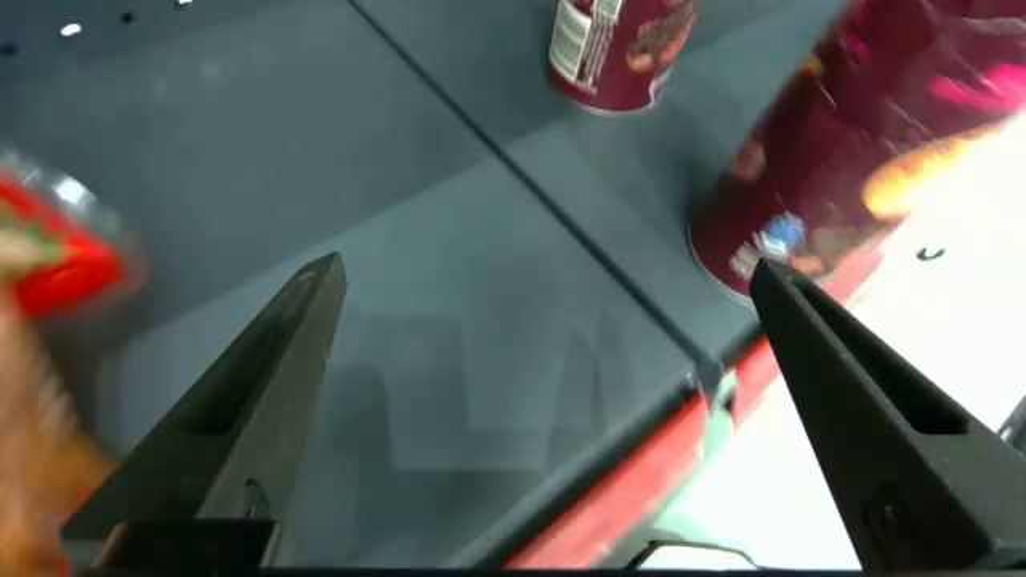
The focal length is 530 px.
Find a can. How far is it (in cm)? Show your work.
Location: (618, 37)
Edges: (549, 56), (675, 56)
Size in the image = 675 − 549 = 126 px
True size ≈ 6.4 cm
Depth = focal length × true size ÷ size in the image = 530 × 6.4 ÷ 126 = 26.9 cm
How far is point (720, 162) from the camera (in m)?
0.274
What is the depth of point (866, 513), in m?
0.088
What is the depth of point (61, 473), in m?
0.143
